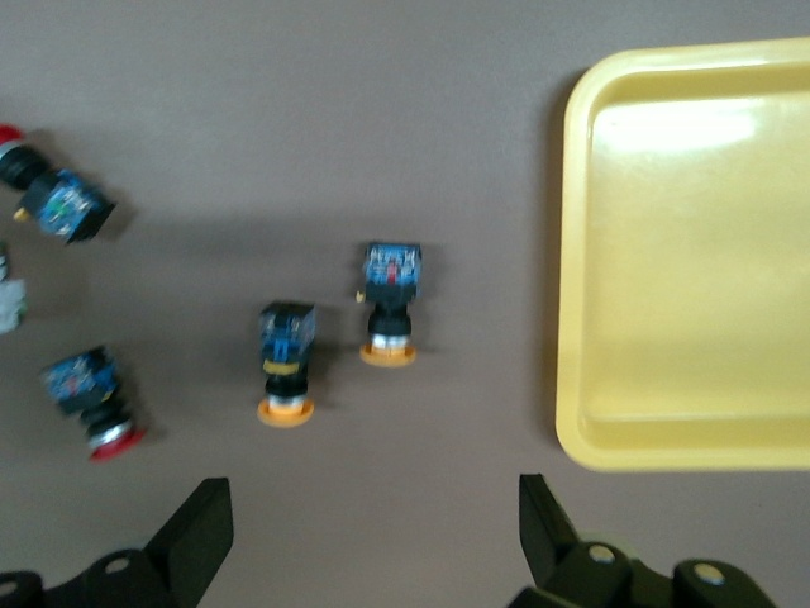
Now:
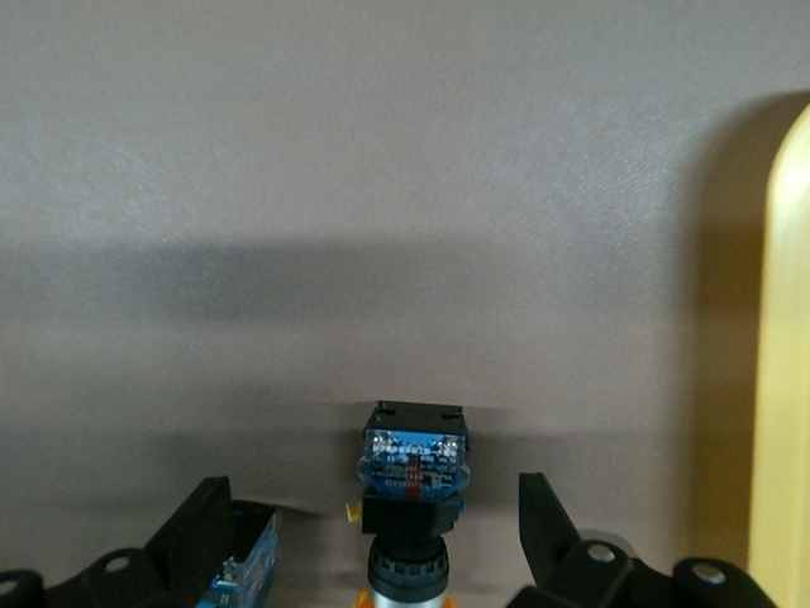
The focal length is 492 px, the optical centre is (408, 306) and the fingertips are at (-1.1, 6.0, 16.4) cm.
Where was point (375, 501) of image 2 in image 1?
[372, 286]
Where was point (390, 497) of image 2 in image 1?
[379, 283]
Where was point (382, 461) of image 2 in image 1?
[376, 265]
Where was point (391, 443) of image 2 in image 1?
[380, 253]
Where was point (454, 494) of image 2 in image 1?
[413, 282]
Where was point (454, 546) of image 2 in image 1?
[413, 314]
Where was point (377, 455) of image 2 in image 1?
[373, 261]
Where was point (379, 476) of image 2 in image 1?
[374, 273]
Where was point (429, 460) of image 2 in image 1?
[400, 262]
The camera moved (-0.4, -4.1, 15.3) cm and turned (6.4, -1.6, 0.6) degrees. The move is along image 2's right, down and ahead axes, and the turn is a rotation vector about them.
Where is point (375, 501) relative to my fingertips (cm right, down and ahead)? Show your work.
In image 1: (372, 286)
Lens distortion: small
Without the rotation = (372, 286) rotated by (-6.4, 1.6, -0.6) degrees = (386, 341)
Disparity in y = 341 - 501 = -160 px
Pixels from centre = 341 - 306 = 35 px
Depth = (focal length * move down - pixels from centre * move ahead) / disparity = (492 * (-4.1) - 35 * 15.3) / (-160) = (-2017.2 - 535.5) / (-160) = -2552.7 / (-160) = 16.0 cm
Right of the camera = (x - centre x) * depth / focal length = (375 - 408) * 16.0 / 492 = -1.1 cm
Down from the camera = (y - centre y) * depth / focal length = (501 - 306) * 16.0 / 492 = 6.3 cm
Offset = (right, down, depth) - fingertips = (-1.1, 6.3, 16.0) - (-1.1, 6.0, 16.4) = (0.0, 0.3, -0.4) cm
Is that point where the fingertips would close? yes
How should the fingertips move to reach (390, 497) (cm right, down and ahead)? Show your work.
In image 1: (379, 283)
Lens distortion: small
Without the rotation = (379, 283) rotated by (-6.4, 1.6, -0.6) degrees = (393, 338)
Disparity in y = 338 - 497 = -159 px
Pixels from centre = 338 - 306 = 32 px
Depth = (focal length * move down - pixels from centre * move ahead) / disparity = (492 * (-4.1) - 32 * 15.3) / (-159) = (-2017.2 - 489.6) / (-159) = -2506.8 / (-159) = 15.8 cm
Right of the camera = (x - centre x) * depth / focal length = (390 - 408) * 15.8 / 492 = -0.6 cm
Down from the camera = (y - centre y) * depth / focal length = (497 - 306) * 15.8 / 492 = 6.1 cm
Offset = (right, down, depth) - fingertips = (-0.6, 6.1, 15.8) - (-1.1, 6.0, 16.4) = (0.5, 0.1, -0.6) cm
Is that point where the fingertips would close? yes
